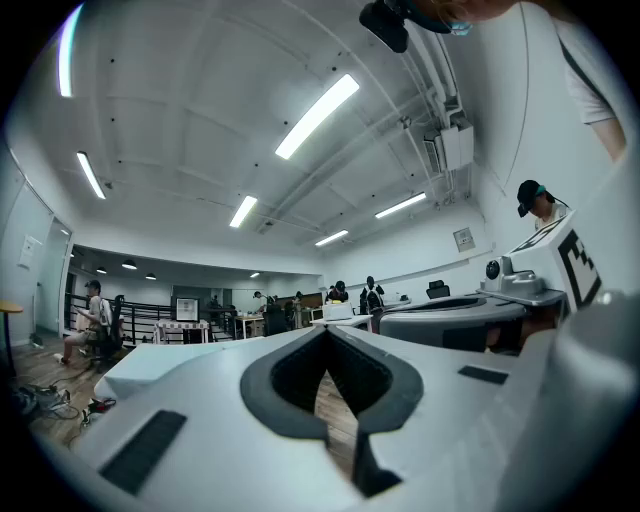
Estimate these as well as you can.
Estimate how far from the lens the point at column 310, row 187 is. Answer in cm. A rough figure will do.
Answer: Roughly 302 centimetres.
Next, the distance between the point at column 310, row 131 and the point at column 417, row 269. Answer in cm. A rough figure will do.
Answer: They're about 403 centimetres apart.
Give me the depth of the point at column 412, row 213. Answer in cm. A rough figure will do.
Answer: Roughly 362 centimetres from the viewpoint.
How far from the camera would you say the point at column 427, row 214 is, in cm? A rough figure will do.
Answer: That's 363 centimetres.
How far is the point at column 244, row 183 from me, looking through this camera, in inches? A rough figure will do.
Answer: Estimated at 114 inches.
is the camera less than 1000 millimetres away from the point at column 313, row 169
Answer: no
